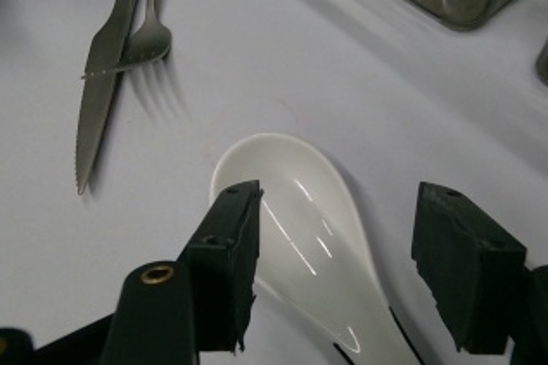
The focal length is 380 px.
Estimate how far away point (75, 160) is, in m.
0.160
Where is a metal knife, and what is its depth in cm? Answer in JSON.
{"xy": [111, 38], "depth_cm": 19.0}
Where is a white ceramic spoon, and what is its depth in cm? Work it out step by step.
Pixel: (315, 263)
Endpoints: (277, 297), (366, 247)
Size in pixels = √((366 − 277)² + (297 − 247)²) = 102 px
Actual size ≈ 3.3 cm
Depth = focal length × actual size ÷ size in pixels = 380 × 3.3 ÷ 102 = 12.3 cm
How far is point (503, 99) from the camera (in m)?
0.137
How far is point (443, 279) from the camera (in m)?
0.081
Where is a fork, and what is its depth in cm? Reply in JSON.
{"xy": [149, 45], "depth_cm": 18.3}
